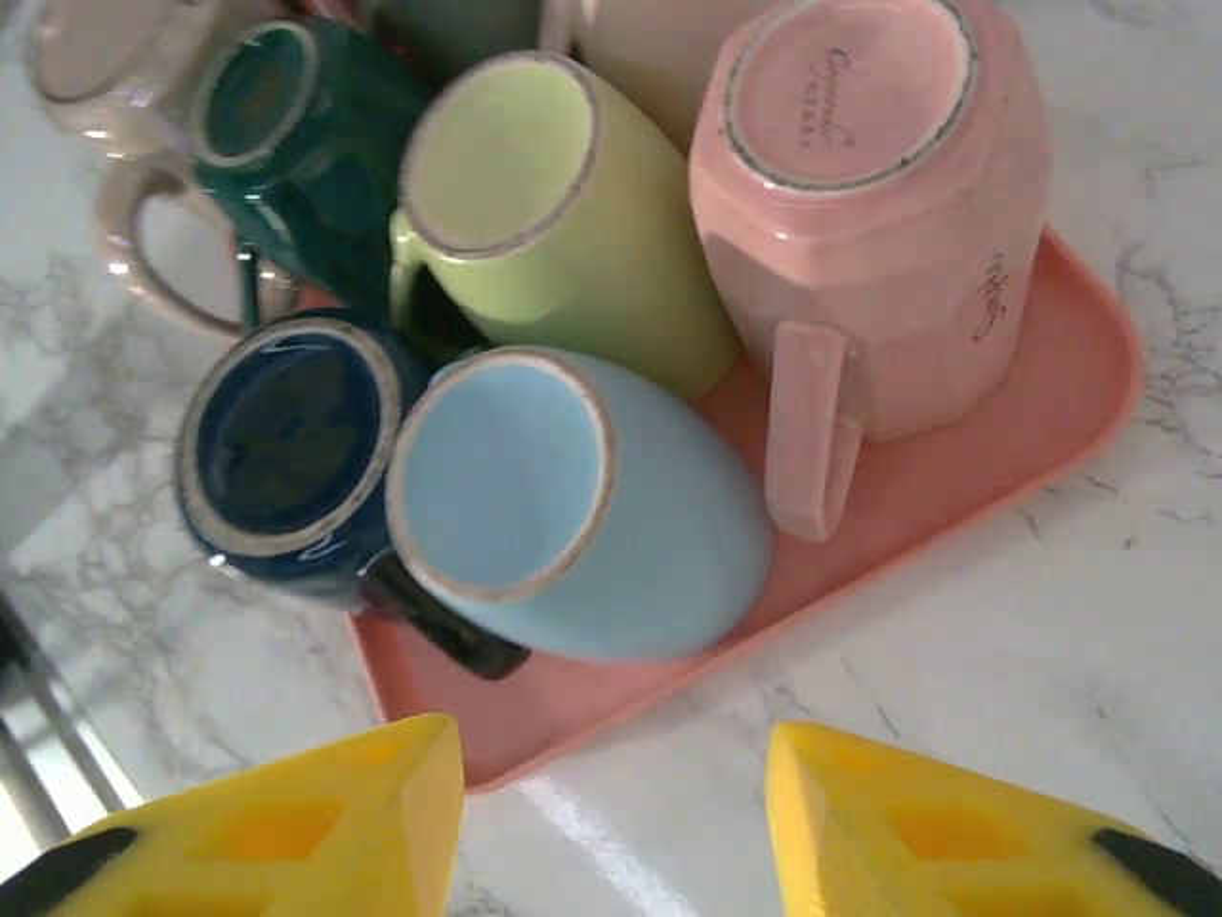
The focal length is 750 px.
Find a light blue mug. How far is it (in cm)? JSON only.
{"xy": [566, 505], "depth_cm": 15.6}
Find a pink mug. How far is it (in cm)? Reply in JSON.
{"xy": [871, 148], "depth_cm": 13.8}
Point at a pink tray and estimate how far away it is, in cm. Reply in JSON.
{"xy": [1066, 396], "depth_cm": 21.5}
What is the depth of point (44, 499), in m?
0.392
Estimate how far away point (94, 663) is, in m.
0.350
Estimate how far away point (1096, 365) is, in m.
0.214
